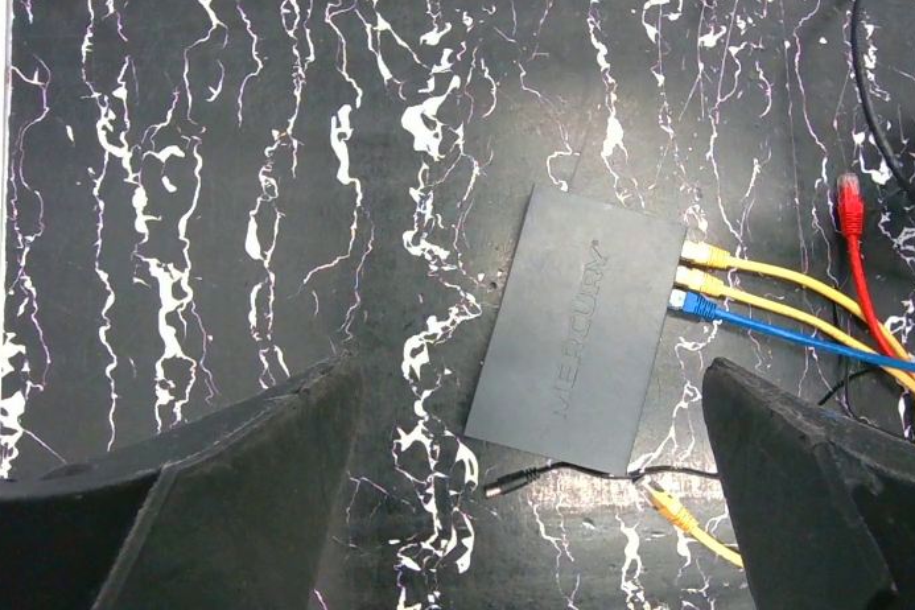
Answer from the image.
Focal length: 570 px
- The loose yellow plug at pixel (667, 505) is fixed in place; which horizontal direction should the small black barrel plug at pixel (503, 483) be shifted to reach it?
[1] left
[2] right
- 2
- Can you tell me if the loose red plug at pixel (849, 207) is right or left of the switch in this shot?
[1] left
[2] right
- 2
- Using the blue plug at pixel (691, 304) as the anchor, say whether the loose red plug at pixel (849, 207) is right or left of it in the image.
[1] left
[2] right
- 2
- Compared with 0.16 m, is the switch narrower?
[1] No
[2] Yes
- 2
- Direction in the image for moving the switch to the loose red plug at pixel (849, 207)? Select up or down.
[1] up
[2] down
- 1
- In the image, to move the loose yellow plug at pixel (667, 505) to the switch, is the direction down or up?
[1] down
[2] up
- 2
